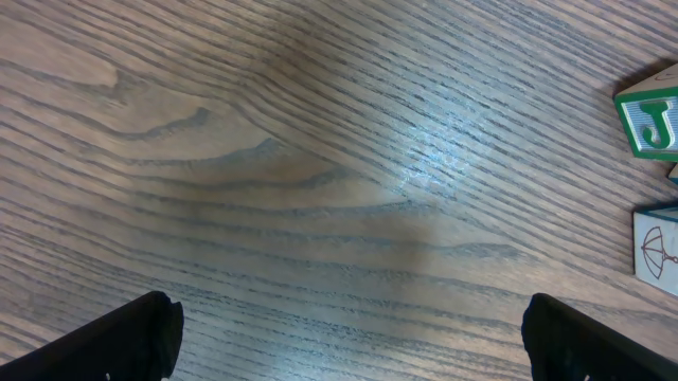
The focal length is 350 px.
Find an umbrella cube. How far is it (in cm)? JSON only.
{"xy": [660, 243], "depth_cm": 13.8}
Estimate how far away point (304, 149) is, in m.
0.145
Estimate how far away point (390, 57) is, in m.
0.140
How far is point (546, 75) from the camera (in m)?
0.141
